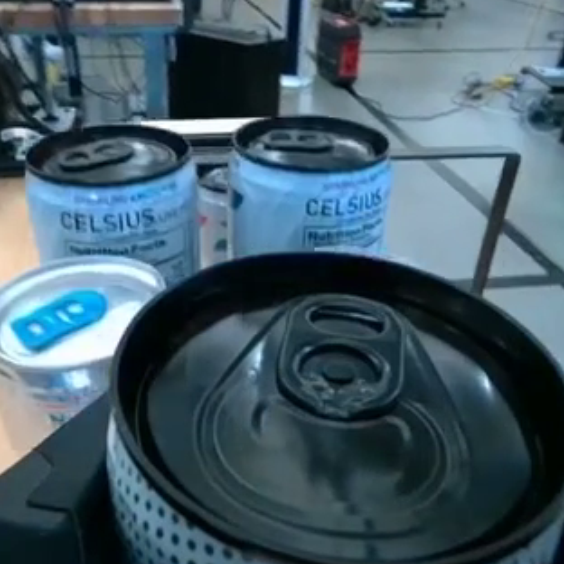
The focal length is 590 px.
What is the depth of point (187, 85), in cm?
277.5
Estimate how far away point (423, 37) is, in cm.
510.9
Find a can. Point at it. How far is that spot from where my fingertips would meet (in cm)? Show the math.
Where the fingertips would meet: pixel (296, 413), depth ~ 10.9 cm
Can: pixel (111, 179), depth ~ 17.8 cm
Forward = object depth - fingertip depth = 17.8 - 10.9 = 6.9 cm
Right of the fingertips ~ -4.9 cm
Down from the fingertips ~ -5.9 cm
Distance = sqrt(forward**2 + right**2 + down**2) = sqrt(6.9**2 + (-4.9)**2 + (-5.9)**2) = 10.3 cm
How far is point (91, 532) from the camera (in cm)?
7.5
